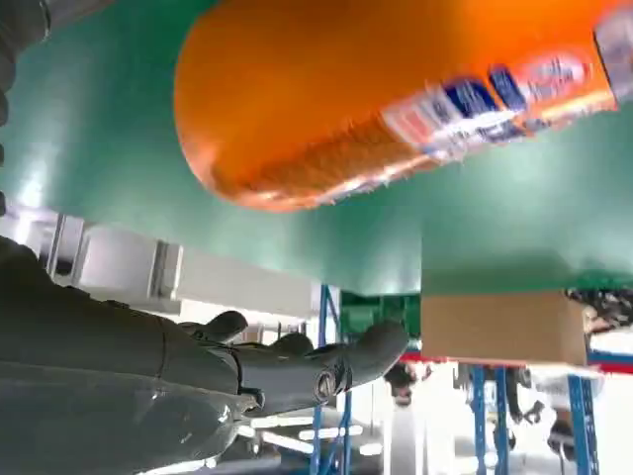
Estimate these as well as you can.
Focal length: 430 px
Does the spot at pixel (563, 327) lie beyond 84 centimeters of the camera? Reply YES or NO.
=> NO
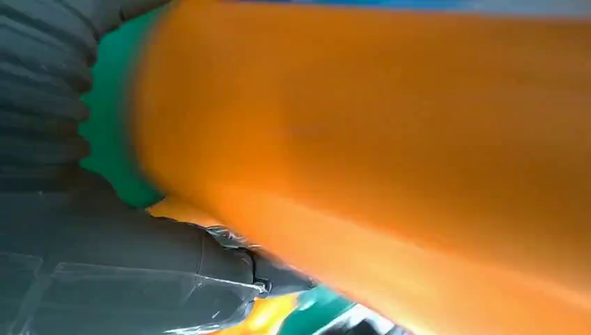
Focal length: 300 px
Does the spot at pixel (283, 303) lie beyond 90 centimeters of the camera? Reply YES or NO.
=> NO
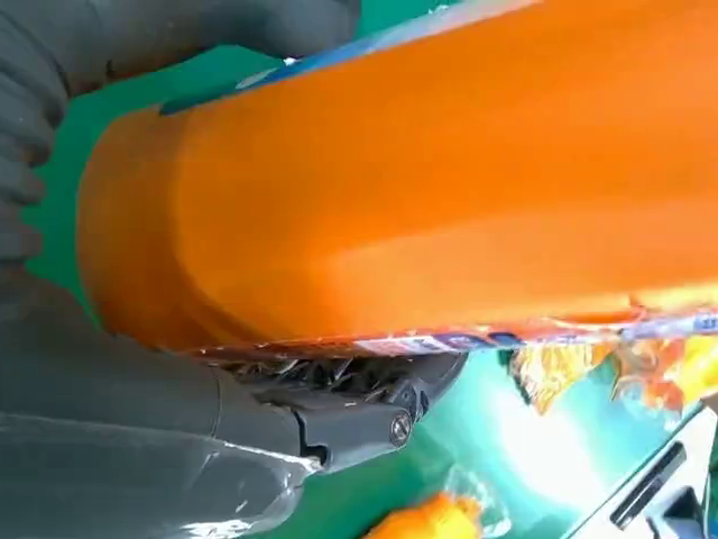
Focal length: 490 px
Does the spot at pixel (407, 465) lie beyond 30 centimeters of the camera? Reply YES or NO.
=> YES
